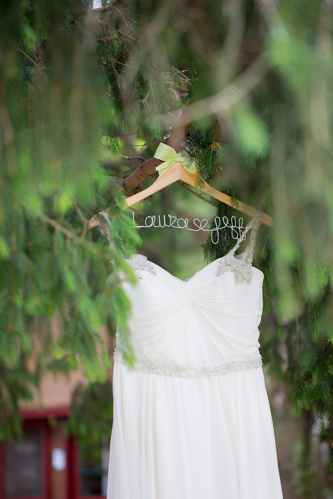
The beaded belt on dress and the spot at pixel [312, 231]: which is further from the camera? Reply in plain English. Between the beaded belt on dress and the spot at pixel [312, 231], the one lying at greater depth is the beaded belt on dress.
Which has the larger distance to the camera, the spot at pixel [191, 19] or the wooden clothes hanger? Reply in plain English. Out of the spot at pixel [191, 19] and the wooden clothes hanger, the one further from the camera is the wooden clothes hanger.
i need the depth for the spot at pixel [205, 294]
Reply in plain English. In camera coordinates, the spot at pixel [205, 294] has a depth of 167 cm.
Depth reading at the yellow satin bow? Reply in plain English. The yellow satin bow lies at roughly 169 cm from the camera.
Distance between the spot at pixel [325, 53] and the wooden clothes hanger @ [188, 179] please
Reply in plain English. The distance from the spot at pixel [325, 53] to the wooden clothes hanger @ [188, 179] is 58 cm.
What distance is the dress bodice from the camera at? Reply in plain English. In this image, the depth of the dress bodice is roughly 168 cm.
Say the depth of the spot at pixel [325, 53]. Reply in plain English. Relative to the camera, the spot at pixel [325, 53] sits at a depth of 116 cm.
